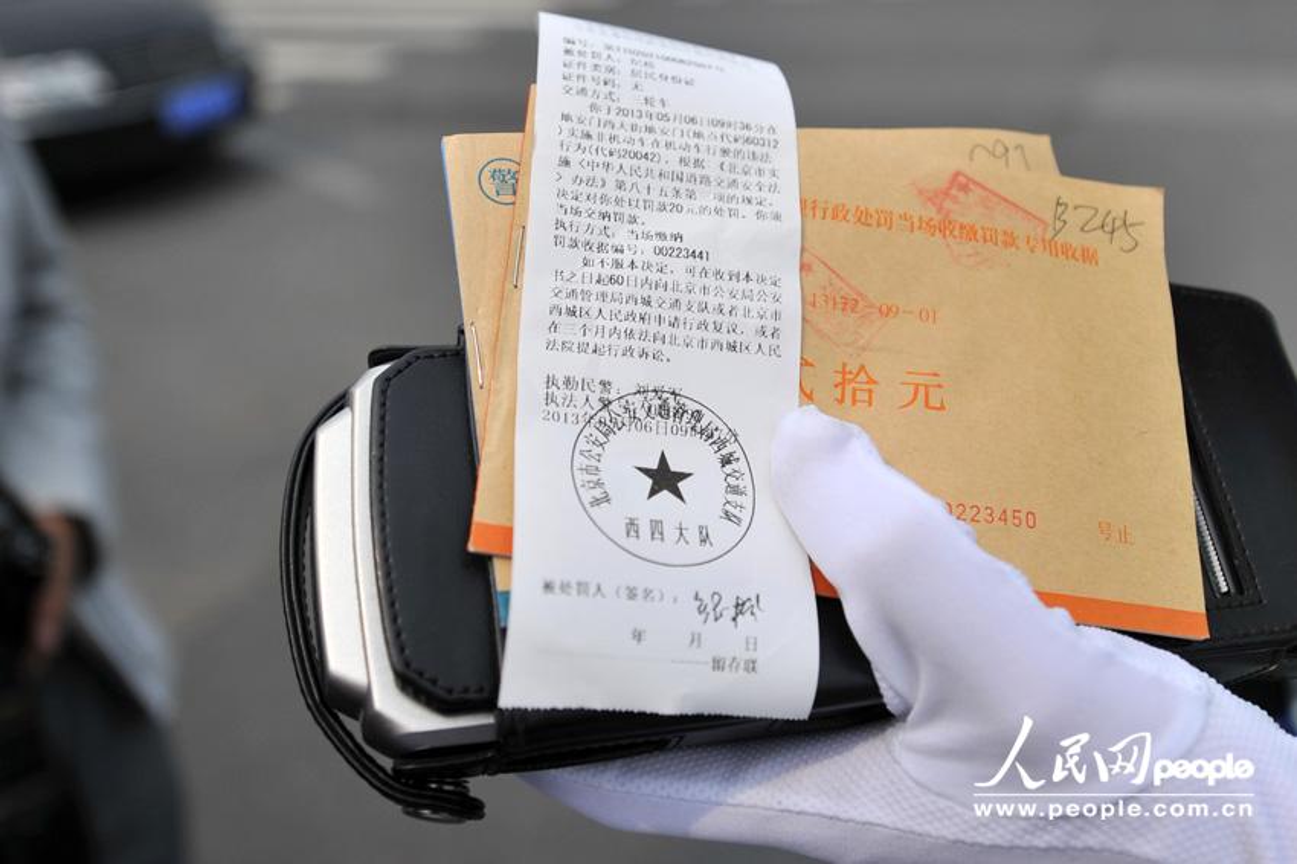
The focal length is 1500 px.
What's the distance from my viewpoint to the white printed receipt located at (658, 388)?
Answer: Around 0.295 metres.
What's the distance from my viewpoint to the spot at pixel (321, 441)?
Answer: Around 0.307 metres.
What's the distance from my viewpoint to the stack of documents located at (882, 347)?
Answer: Around 0.311 metres.
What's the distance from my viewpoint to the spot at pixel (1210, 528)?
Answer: Around 0.325 metres.
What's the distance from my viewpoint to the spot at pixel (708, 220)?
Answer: Around 0.308 metres.
